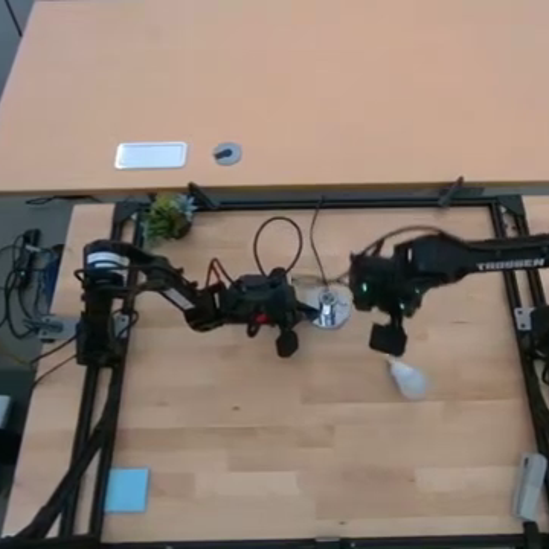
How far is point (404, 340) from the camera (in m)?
0.83
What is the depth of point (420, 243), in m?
0.72
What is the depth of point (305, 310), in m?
1.05
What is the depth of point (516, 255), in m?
0.67
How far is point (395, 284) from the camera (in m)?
0.74
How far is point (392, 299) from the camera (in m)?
0.82
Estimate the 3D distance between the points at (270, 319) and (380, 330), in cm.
25.7
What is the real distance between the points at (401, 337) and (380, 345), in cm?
4.1
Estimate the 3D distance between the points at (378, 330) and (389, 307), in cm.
4.4
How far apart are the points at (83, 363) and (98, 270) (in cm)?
33.4
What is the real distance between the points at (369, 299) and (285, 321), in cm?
23.5
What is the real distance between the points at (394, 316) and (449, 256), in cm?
19.4
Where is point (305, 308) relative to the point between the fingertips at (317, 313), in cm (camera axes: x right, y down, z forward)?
-2.6, -1.1, -1.9
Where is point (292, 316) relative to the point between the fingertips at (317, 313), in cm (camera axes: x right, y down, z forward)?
-5.4, 0.2, -5.8
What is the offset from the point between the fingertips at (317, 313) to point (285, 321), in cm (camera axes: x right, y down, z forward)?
-6.6, 1.0, -6.7
